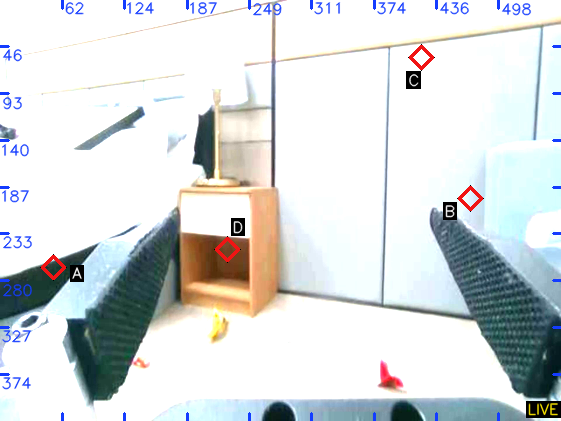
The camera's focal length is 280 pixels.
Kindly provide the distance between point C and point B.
0.52 m.
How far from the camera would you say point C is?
1.26 m.
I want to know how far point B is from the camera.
1.24 m.
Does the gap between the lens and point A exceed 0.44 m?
Yes.
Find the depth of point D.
1.63 m.
